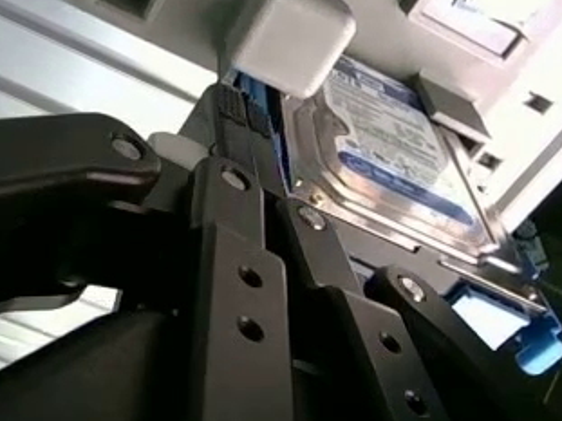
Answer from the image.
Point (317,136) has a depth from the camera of 0.260 metres.
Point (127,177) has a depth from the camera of 0.111 metres.
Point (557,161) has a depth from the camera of 0.410 metres.
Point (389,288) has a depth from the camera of 0.123 metres.
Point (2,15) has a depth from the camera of 0.336 metres.
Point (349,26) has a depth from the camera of 0.204 metres.
